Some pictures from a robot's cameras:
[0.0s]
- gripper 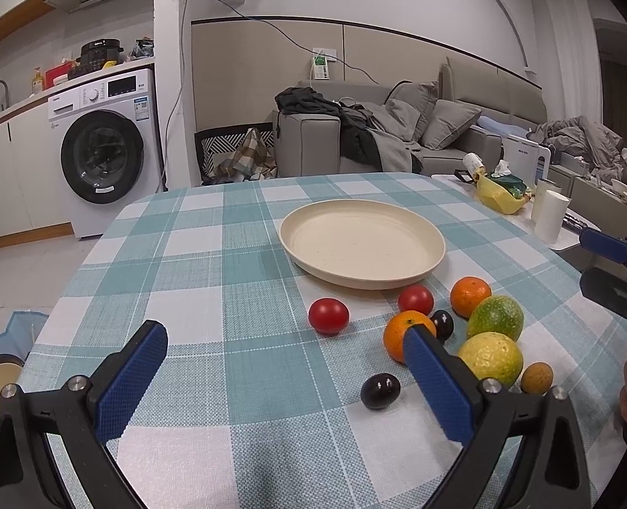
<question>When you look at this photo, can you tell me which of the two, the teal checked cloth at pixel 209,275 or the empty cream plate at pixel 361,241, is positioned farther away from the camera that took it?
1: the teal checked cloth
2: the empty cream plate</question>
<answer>2</answer>
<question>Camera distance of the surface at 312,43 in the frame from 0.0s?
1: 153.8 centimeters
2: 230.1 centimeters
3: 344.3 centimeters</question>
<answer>1</answer>
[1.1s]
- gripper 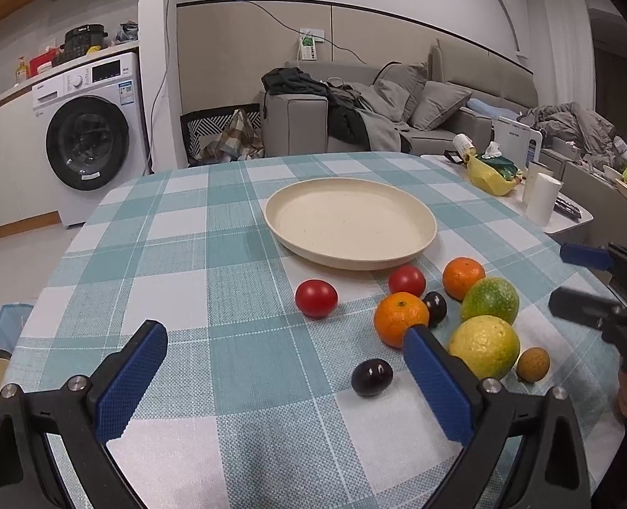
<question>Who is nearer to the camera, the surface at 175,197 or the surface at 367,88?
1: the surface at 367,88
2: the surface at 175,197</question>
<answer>2</answer>
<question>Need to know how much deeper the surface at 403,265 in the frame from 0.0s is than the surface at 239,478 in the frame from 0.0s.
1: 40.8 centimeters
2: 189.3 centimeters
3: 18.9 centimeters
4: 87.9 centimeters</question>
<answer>3</answer>
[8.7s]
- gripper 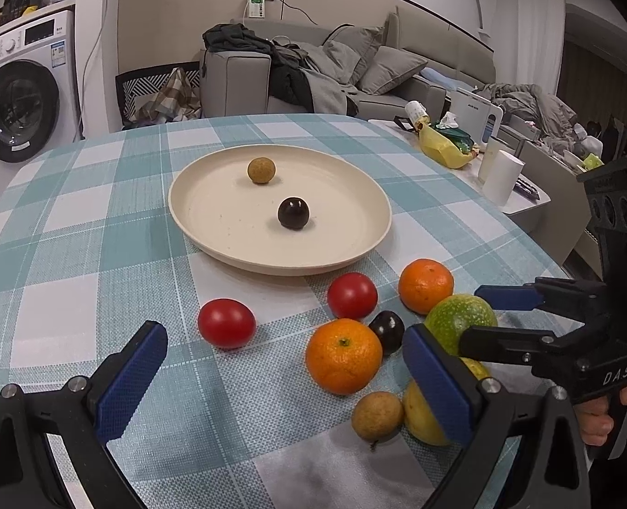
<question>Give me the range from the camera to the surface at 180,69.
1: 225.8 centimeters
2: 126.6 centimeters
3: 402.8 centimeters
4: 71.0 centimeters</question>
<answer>2</answer>
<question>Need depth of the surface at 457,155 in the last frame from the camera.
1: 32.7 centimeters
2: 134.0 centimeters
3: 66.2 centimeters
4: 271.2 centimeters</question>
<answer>3</answer>
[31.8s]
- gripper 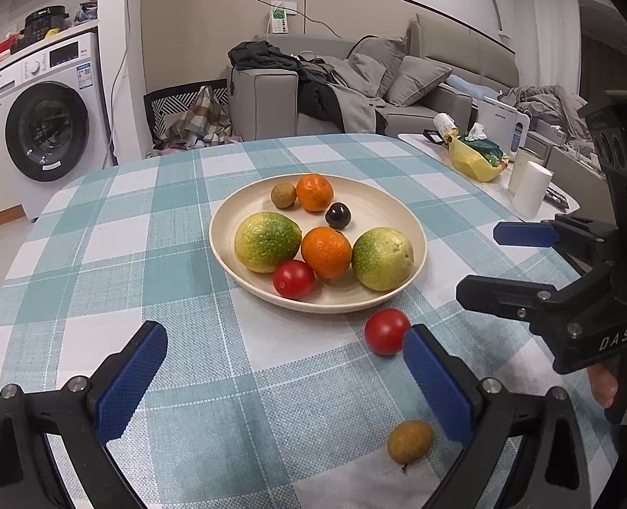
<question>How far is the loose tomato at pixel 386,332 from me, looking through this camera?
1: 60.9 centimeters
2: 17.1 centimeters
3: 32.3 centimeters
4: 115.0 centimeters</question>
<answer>2</answer>
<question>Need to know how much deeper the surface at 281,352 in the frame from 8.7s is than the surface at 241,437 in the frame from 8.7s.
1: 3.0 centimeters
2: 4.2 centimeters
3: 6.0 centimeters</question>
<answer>2</answer>
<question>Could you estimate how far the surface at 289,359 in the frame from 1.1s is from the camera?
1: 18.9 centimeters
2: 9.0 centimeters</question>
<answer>1</answer>
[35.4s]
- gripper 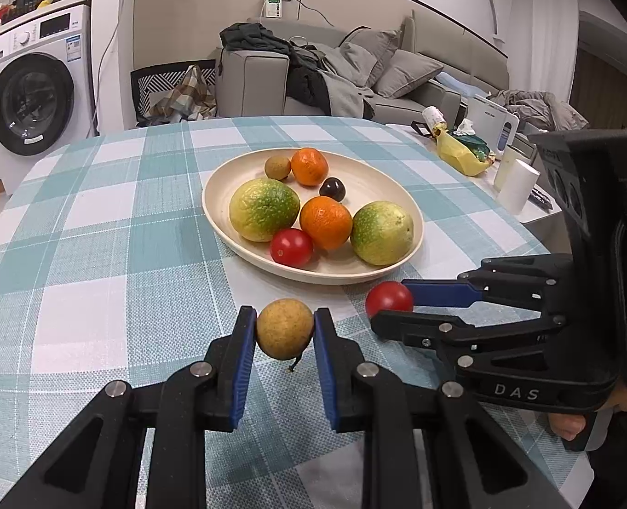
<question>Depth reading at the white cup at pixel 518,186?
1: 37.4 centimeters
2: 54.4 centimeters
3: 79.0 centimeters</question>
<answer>2</answer>
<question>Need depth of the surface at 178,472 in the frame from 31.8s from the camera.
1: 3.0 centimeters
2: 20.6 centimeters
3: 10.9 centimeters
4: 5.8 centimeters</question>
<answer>3</answer>
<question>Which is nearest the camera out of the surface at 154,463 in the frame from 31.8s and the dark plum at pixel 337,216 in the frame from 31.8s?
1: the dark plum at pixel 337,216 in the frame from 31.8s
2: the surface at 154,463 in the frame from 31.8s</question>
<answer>2</answer>
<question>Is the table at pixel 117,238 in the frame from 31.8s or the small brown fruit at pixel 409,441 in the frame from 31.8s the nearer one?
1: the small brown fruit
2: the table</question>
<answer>1</answer>
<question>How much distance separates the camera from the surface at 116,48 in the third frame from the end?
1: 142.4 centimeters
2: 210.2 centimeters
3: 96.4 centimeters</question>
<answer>3</answer>
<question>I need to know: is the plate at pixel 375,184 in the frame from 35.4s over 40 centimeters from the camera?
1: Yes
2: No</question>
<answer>2</answer>
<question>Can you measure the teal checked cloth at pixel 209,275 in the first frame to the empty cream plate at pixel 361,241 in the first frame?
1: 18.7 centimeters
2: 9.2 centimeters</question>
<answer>1</answer>
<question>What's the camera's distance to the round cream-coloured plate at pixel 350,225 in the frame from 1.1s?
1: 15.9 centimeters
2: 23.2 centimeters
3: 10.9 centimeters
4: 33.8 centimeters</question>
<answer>4</answer>
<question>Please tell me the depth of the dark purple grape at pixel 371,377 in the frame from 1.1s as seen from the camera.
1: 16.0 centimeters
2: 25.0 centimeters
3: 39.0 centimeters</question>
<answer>1</answer>
